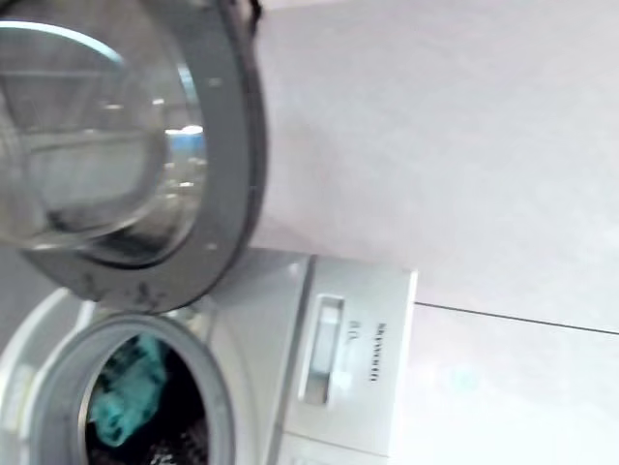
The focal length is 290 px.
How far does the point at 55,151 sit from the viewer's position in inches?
8.19

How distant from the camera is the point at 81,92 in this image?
8.28 inches
